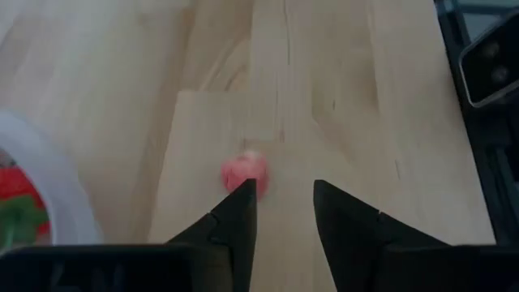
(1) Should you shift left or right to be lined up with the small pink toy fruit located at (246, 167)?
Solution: left
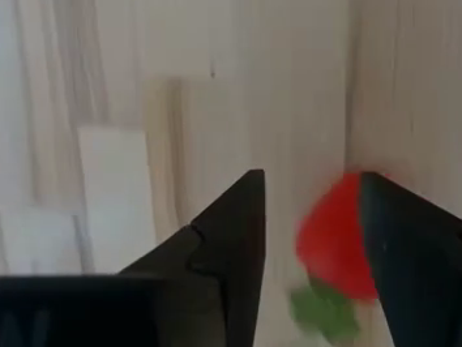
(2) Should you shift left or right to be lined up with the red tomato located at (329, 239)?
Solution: right
